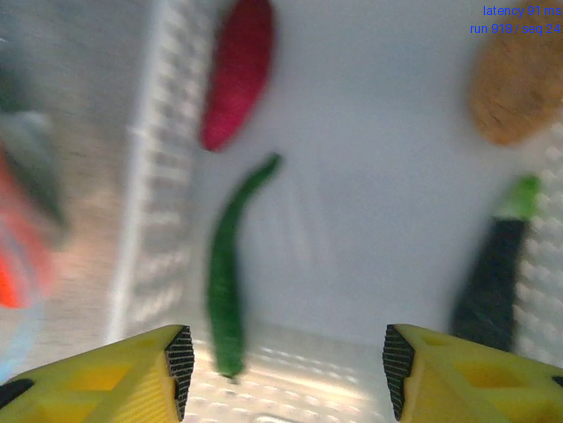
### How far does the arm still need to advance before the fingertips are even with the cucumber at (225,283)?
Roughly 0.130 m ahead of the tips.

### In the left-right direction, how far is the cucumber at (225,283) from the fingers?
0.043 m left to line up with the cucumber at (225,283).

